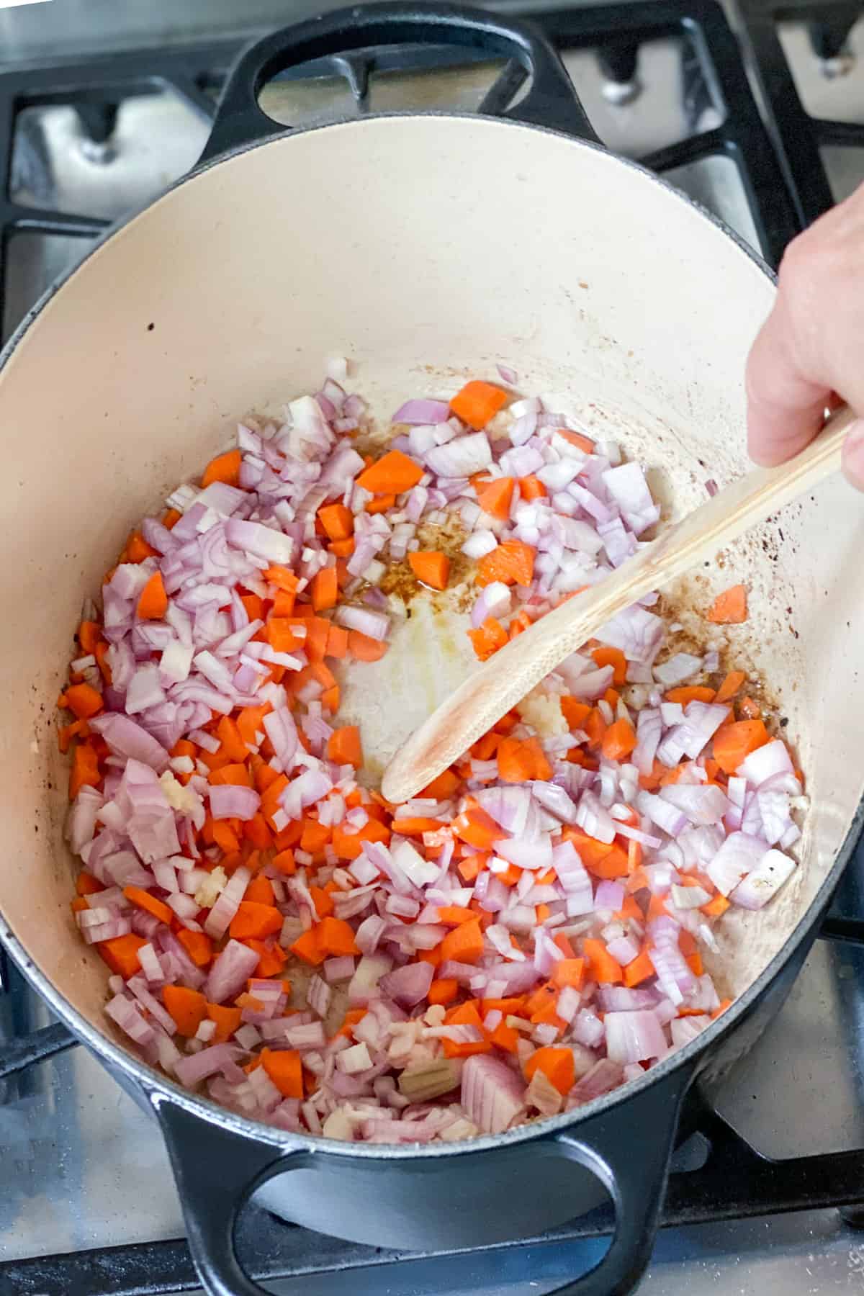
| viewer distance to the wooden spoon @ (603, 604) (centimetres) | 53 |
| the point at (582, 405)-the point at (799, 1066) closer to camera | point at (799, 1066) |
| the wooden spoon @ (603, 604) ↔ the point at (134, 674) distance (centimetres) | 16 |
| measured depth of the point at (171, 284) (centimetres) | 59 |
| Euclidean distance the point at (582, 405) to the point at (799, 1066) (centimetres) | 24 |
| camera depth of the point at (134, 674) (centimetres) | 60 |
